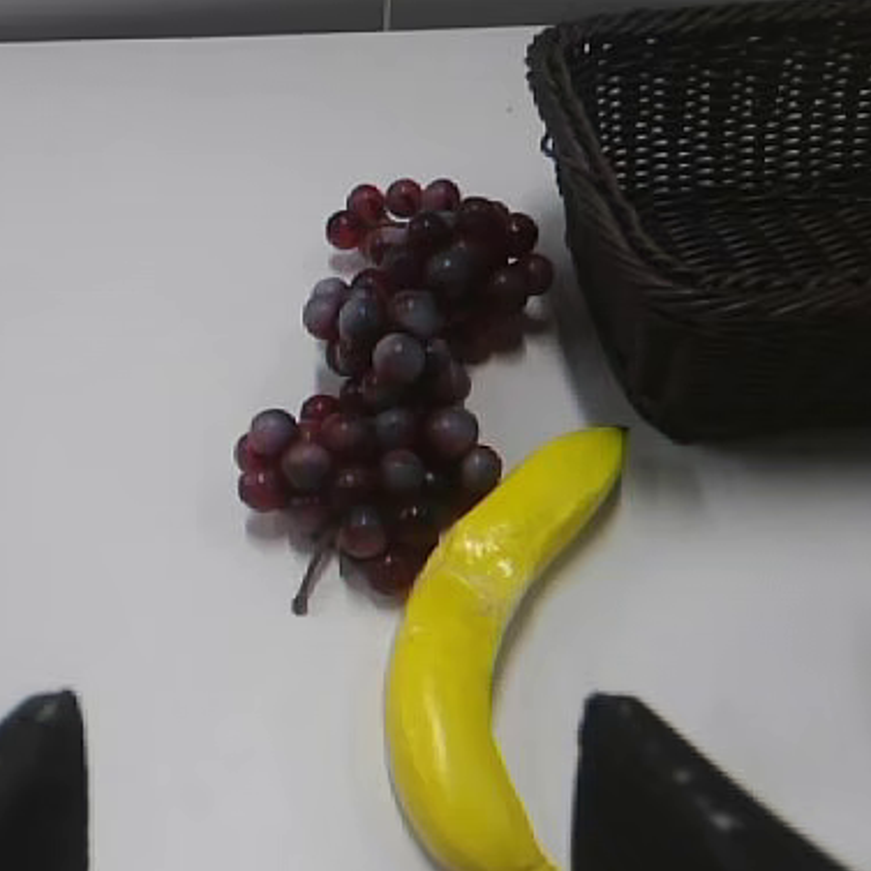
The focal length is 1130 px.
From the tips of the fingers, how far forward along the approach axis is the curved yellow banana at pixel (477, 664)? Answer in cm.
For the fingertips to be even with the curved yellow banana at pixel (477, 664), the arm must advance 20.9cm.
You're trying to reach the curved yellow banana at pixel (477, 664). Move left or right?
Relative to the gripper, the curved yellow banana at pixel (477, 664) is on the right.
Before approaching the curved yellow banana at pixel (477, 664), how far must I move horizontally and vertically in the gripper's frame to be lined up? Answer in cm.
In the end effector's frame, pointing the fingers straight at the curved yellow banana at pixel (477, 664) calls for a shift of 4.9cm right and 10.7cm down.
